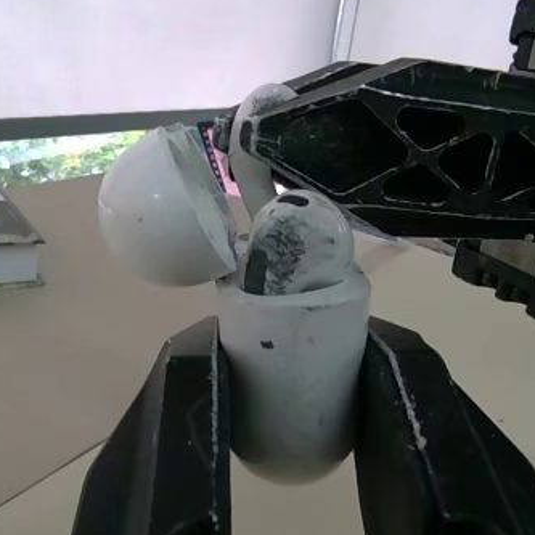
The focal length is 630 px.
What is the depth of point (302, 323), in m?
0.077
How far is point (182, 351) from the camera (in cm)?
8.2
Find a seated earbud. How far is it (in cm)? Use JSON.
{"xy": [289, 248], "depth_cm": 8.0}
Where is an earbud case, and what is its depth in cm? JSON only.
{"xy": [286, 412], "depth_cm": 8.0}
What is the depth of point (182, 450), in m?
0.066
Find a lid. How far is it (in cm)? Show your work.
Pixel: (166, 208)
Endpoints: (134, 145), (194, 285)
Apparent size = √((194 - 134)² + (285 - 145)²) = 152 px
Physical size ≈ 1.9 cm
Distance = focal length · physical size / apparent size = 630 · 1.9 / 152 = 7.9 cm
